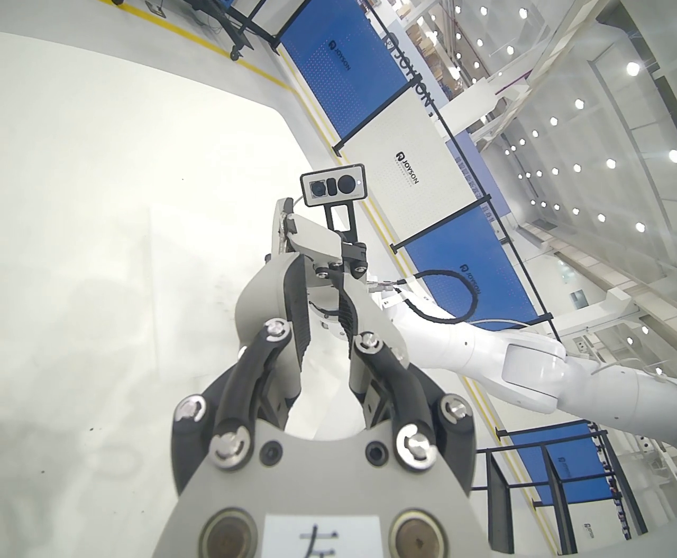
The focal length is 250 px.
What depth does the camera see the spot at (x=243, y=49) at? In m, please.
2.27 meters.

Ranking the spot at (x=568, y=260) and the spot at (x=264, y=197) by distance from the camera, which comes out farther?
The spot at (x=568, y=260).

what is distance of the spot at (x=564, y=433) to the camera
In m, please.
2.71 meters.

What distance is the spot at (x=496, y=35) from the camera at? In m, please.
4.94 meters.

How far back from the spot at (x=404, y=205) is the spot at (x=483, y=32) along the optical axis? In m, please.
2.26 meters.

